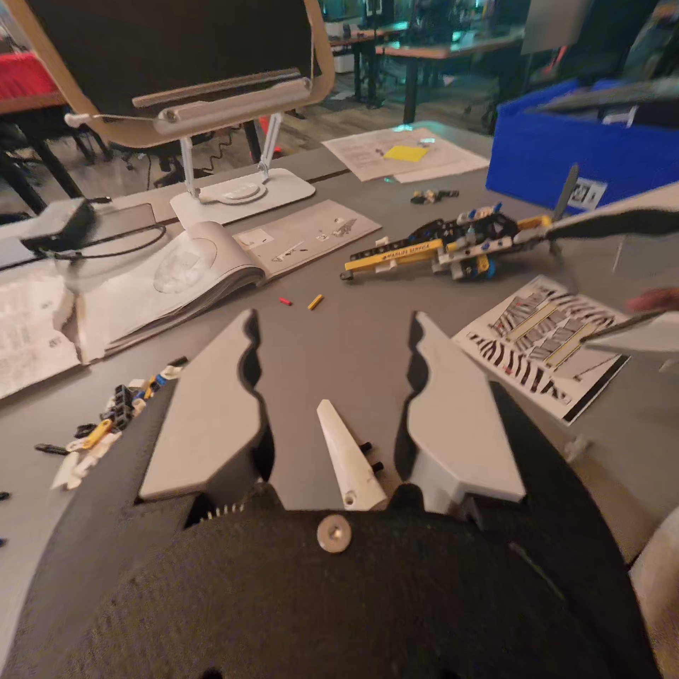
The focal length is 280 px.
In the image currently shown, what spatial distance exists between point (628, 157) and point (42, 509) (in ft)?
2.007

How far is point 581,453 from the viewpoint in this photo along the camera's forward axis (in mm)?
190

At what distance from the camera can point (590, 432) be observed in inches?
7.85

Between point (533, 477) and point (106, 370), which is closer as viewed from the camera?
point (533, 477)

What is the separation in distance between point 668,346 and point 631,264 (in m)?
0.087

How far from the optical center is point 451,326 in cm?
27.3

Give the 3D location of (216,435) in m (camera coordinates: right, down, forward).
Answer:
(-0.031, 0.024, 0.072)

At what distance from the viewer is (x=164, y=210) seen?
1.605ft

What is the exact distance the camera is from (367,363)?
251mm

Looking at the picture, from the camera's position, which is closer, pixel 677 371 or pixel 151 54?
pixel 677 371

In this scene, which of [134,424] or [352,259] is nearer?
[134,424]

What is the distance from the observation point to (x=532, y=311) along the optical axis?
0.279 metres

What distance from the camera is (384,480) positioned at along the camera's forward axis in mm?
188

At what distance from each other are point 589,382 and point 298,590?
269 millimetres

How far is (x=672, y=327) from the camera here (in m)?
0.115

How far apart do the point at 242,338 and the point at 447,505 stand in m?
0.085

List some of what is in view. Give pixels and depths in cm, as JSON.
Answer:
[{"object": "blue bin", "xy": [569, 154], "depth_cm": 34.9}, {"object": "small sub-assembly", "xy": [433, 196], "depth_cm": 44.3}, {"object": "yellow pin", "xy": [315, 302], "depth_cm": 30.2}, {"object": "open instruction booklet", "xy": [220, 264], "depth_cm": 31.4}, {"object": "white stand", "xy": [238, 195], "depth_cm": 48.0}, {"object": "grey table", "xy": [330, 367], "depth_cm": 25.0}]

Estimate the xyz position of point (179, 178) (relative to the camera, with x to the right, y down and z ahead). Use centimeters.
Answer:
(-118.4, -119.2, 210.7)
